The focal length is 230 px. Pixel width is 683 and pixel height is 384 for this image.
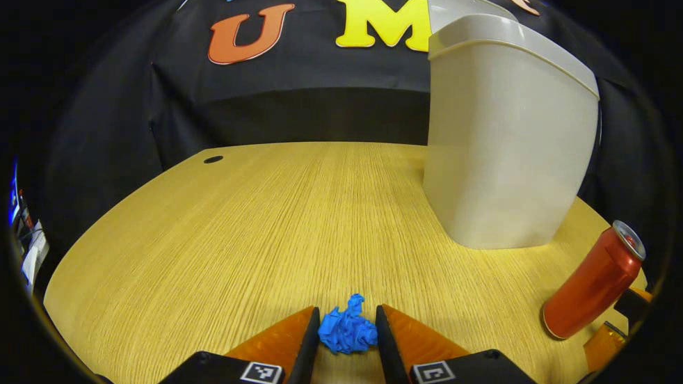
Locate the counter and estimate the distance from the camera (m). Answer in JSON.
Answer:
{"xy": [243, 242], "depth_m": 0.233}

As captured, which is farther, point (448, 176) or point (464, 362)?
point (448, 176)

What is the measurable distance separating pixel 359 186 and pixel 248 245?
7.88 inches

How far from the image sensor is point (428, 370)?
0.175 ft

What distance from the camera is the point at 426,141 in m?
0.595

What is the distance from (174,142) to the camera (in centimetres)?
57.8

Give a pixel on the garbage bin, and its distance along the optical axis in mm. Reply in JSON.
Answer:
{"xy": [505, 152], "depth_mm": 144}

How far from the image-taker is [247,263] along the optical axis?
202 millimetres

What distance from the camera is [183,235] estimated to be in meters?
0.241

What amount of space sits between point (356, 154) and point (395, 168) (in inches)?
4.58

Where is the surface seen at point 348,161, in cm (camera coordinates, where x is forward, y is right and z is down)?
(46.4, 1.5, -7.4)

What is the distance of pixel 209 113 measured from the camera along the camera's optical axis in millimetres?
552

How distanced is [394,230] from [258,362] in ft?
0.706

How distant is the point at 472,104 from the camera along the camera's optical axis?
0.148m

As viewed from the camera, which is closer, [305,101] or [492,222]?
[492,222]

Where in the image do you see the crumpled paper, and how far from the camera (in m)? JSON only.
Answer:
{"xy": [346, 330], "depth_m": 0.121}

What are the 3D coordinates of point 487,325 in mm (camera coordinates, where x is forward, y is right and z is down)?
(120, 121, 120)

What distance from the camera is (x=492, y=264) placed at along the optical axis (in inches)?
7.29

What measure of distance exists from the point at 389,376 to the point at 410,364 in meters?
0.023

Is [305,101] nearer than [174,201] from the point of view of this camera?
No
